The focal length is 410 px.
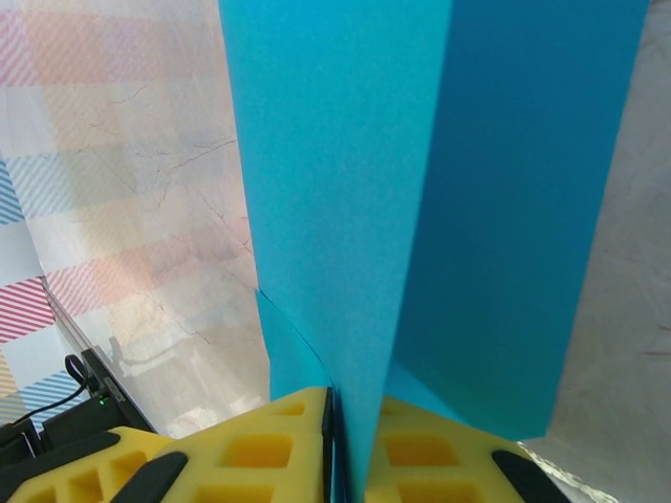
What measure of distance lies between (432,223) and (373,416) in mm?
36

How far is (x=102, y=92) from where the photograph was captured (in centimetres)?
19.5

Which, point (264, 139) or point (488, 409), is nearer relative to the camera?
point (488, 409)

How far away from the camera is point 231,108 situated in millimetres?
123

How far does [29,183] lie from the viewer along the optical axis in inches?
16.57

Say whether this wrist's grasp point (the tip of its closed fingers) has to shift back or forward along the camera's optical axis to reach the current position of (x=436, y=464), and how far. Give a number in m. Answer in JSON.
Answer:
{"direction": "back", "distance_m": 0.026}

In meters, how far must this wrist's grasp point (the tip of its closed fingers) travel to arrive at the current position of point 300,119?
0.067

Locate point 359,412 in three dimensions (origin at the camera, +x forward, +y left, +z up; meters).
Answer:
(0.074, -0.005, -0.029)

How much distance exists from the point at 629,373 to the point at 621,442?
0.014 m

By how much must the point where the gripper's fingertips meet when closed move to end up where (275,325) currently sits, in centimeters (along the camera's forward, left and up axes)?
(5.1, 2.1, 1.0)

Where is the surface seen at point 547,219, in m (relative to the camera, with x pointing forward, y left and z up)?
(0.065, -0.035, 0.005)

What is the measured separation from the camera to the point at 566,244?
0.215 ft

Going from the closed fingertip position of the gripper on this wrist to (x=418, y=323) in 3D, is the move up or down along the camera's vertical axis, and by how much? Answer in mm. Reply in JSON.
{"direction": "up", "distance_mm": 20}

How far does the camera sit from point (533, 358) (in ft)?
0.246

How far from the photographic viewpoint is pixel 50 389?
26.41 inches

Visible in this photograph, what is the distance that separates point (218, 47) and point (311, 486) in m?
0.115

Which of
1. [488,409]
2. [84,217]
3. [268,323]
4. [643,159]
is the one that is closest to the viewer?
[643,159]

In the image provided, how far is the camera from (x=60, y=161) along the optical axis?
298mm

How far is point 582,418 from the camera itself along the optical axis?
0.246ft

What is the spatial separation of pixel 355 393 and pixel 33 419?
43.2 centimetres

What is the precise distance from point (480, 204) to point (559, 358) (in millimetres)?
31

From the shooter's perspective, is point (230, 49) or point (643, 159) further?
point (230, 49)

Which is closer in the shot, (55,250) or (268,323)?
(268,323)

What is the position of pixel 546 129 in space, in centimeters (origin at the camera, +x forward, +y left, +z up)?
(6.1, -3.2, 1.8)

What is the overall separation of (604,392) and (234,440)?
0.064 meters

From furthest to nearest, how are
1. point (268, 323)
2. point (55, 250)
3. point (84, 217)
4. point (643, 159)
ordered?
point (55, 250), point (84, 217), point (268, 323), point (643, 159)

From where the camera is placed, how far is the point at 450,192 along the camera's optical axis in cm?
7.2
